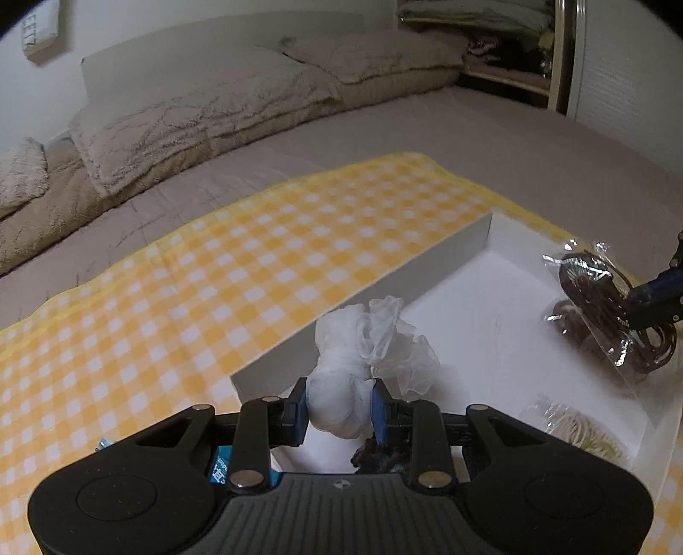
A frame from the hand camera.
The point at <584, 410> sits 7.8 in from the camera.
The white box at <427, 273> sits 11.3 in from the camera.
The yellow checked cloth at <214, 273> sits 13.5 in from the camera.
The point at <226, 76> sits 25.5 in from the camera.
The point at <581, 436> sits 6.0 in from the camera.
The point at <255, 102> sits 26.0 in from the camera.
